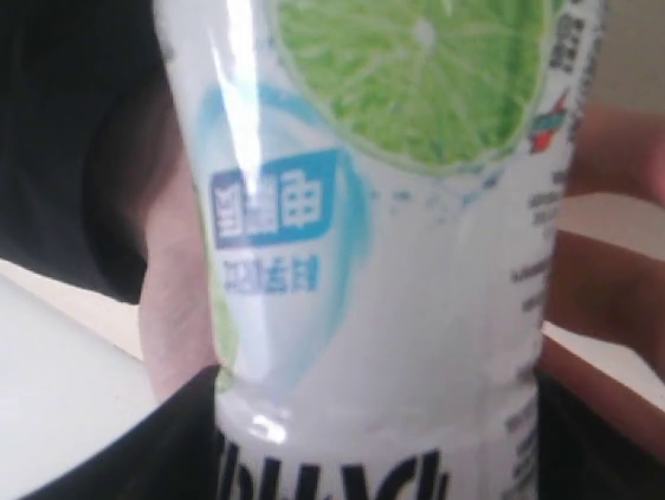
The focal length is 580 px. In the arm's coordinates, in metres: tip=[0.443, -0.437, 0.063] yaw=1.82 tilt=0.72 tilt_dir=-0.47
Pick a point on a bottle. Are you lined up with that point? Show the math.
Bottle: pixel (391, 234)
Going straight down, the gripper lands at: (524, 183)
Gap right in the picture ~ 0.000 m
Gap up in the picture ~ 0.055 m, ignoring height (the point only appears below the landing spot because of the viewpoint)
Picture right, in the arm's axes = (cos(yaw), sin(yaw)) = (cos(1.82), sin(1.82)) = (-0.247, 0.969)
Picture up, in the arm's axes = (-sin(yaw), cos(yaw)) = (-0.969, -0.247)
Move = gap right * picture right + gap up * picture up = 0.000 * (-0.247, 0.969) + 0.055 * (-0.969, -0.247) = (-0.053, -0.014) m
New position = tip + move = (0.443, -0.437) + (-0.053, -0.014) = (0.390, -0.451) m
Distance to move = sqrt((-0.053)**2 + (-0.014)**2) = 0.055 m
Lined up (within 0.02 m)? 0.055 >= 0.02, so no
